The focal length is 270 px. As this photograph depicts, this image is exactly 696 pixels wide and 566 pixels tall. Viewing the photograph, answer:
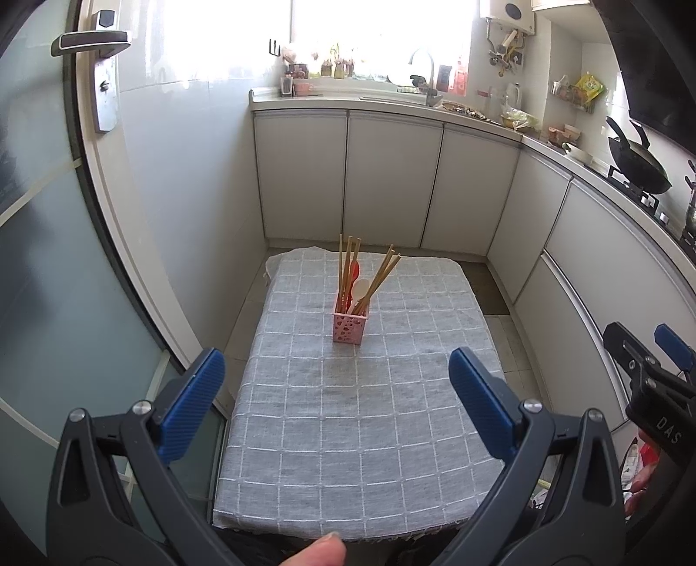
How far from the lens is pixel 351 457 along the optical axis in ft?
1.188

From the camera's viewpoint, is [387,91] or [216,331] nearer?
[216,331]

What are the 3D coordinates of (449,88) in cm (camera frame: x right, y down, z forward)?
(62.3, -102.7, 111.2)

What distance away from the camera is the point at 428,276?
72.6 centimetres

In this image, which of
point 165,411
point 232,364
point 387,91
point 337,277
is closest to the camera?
point 165,411

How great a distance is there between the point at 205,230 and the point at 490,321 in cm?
109.6

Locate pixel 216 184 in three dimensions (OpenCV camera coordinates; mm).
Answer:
(-353, -260, 693)

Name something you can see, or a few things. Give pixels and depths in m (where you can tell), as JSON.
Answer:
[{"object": "cabinets", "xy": [609, 270]}, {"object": "checked cloth", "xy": [361, 409], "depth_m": 0.434}]

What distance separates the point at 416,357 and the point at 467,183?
0.809 m

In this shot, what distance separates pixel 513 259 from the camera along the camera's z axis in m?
0.966

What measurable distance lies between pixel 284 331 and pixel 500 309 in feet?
3.156

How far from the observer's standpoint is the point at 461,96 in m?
1.126

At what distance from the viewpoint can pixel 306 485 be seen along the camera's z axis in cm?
31.8

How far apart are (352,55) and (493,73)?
0.815m

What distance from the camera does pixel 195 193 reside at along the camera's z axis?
1.932 ft

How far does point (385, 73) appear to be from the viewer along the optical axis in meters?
1.071

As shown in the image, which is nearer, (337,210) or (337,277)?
(337,277)

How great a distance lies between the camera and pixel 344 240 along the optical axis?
1213mm
